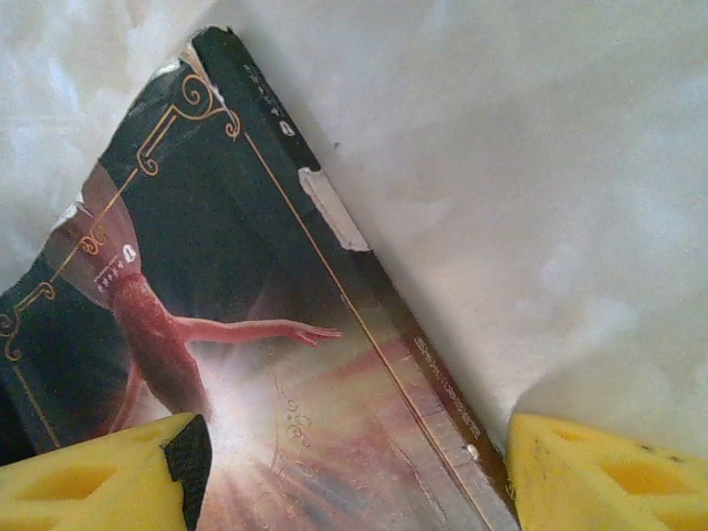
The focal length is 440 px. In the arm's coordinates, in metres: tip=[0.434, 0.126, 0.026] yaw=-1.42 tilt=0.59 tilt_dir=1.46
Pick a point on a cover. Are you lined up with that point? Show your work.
Cover: at (277, 376)
Going straight down, the gripper lands at: (368, 423)
Gap right in the image ≈ -0.026 m
Gap up in the image ≈ 0.005 m
Image right, in the arm's axes = (cos(yaw), sin(yaw)) = (cos(-1.42), sin(-1.42)) = (0.150, -0.989)
Image up, in the arm's axes = (-sin(yaw), cos(yaw)) = (0.989, 0.150)
Move = gap right × image right + gap up × image up = -0.026 × (0.150, -0.989) + 0.005 × (0.989, 0.150) = (0.001, 0.026) m
Goal = tip + move = (0.434, 0.126) + (0.001, 0.026) = (0.435, 0.152) m
Length of the move = √(0.001² + 0.026²) = 0.026 m
Lined up (within 0.02 m)? 0.026 ≥ 0.02, so no
